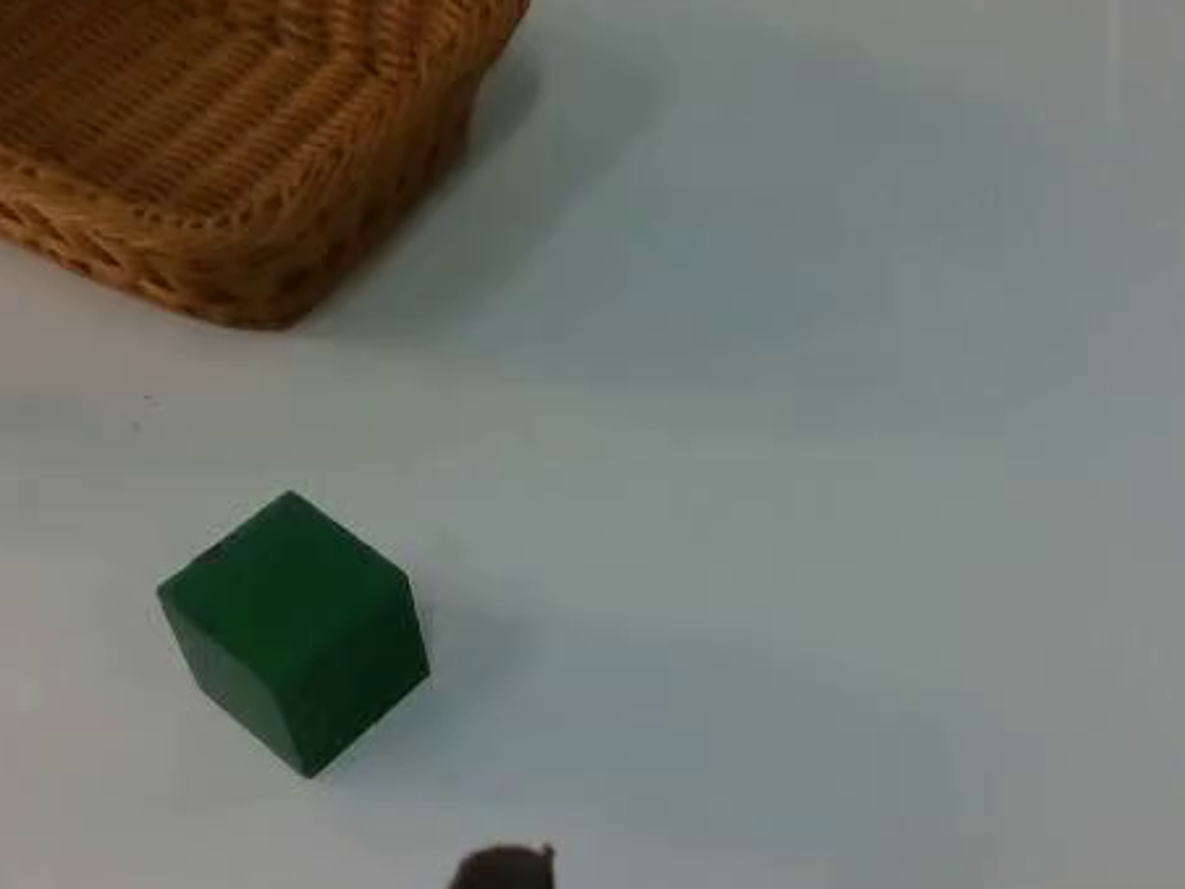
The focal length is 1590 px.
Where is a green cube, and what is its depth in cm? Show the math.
Location: (292, 628)
Opposite edges: (222, 540), (379, 716)
Apparent size = sqrt((379 - 222)**2 + (716 - 540)**2) = 236 px
Actual size ~ 6.7 cm
Depth = focal length * actual size / apparent size = 1590 * 6.7 / 236 = 45.1 cm
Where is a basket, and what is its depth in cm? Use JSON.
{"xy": [132, 72], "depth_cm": 66.0}
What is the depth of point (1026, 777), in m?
0.446
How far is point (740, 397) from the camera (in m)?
0.545
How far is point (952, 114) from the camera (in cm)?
64.2
